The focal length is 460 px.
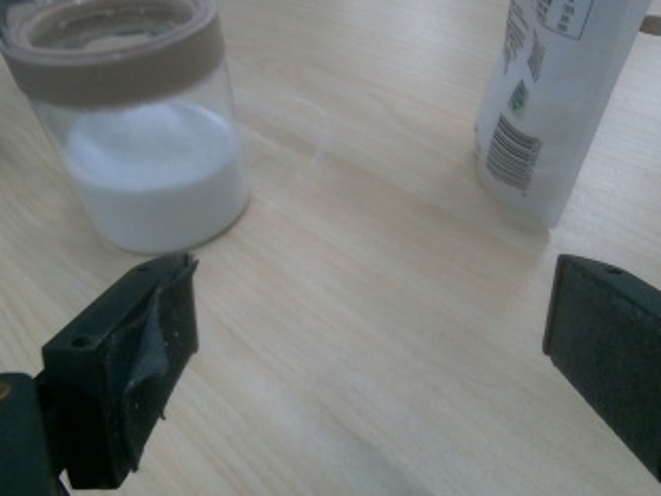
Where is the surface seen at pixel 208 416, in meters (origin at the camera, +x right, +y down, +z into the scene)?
(-0.043, 0.059, 0.161)

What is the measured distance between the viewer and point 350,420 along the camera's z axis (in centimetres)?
15.8

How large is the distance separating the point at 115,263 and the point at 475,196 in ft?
0.591

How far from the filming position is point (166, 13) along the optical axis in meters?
0.195

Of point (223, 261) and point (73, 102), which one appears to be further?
point (223, 261)

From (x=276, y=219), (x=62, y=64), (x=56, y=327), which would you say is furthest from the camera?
(x=276, y=219)

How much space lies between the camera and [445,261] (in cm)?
20.7

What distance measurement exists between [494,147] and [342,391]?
134 mm

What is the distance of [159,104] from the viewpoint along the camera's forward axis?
16.4 centimetres

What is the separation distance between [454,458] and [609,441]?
52mm

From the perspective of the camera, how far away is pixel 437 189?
0.798 ft

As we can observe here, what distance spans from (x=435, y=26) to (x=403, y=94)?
125 mm

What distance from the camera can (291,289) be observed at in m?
0.199

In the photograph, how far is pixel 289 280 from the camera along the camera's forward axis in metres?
0.203

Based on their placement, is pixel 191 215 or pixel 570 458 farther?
pixel 191 215

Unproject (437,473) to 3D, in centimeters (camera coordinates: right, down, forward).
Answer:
(3.4, 7.1, 14.5)

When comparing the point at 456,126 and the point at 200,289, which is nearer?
the point at 200,289

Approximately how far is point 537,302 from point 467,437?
0.068 metres

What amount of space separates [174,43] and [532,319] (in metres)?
0.168

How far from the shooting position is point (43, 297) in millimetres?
200

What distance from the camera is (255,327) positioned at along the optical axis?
0.186m

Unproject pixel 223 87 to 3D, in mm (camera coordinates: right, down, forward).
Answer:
(-44, -66, 190)

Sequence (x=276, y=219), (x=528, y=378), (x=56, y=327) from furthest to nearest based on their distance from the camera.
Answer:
(x=276, y=219) → (x=56, y=327) → (x=528, y=378)
